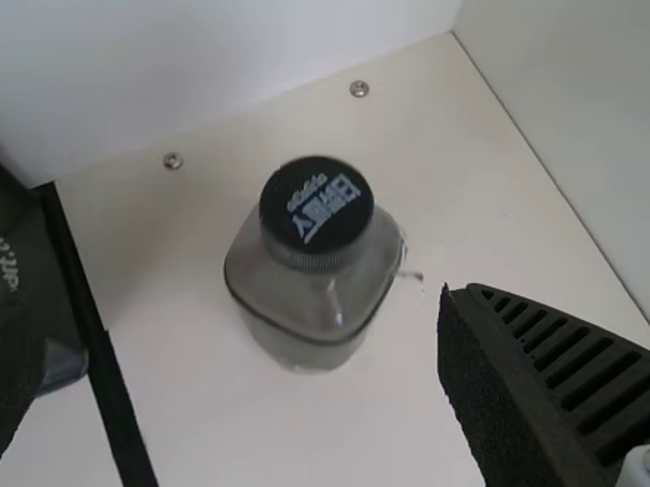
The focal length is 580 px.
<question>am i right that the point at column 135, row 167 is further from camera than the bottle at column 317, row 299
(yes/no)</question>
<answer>yes</answer>
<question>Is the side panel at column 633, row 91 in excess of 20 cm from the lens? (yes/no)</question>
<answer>yes</answer>
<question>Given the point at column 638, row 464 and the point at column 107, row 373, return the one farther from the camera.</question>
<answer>the point at column 107, row 373</answer>
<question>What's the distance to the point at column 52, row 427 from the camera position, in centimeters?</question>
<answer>~31.8 cm</answer>
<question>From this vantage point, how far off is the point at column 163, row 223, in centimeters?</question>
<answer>~36.9 cm</answer>
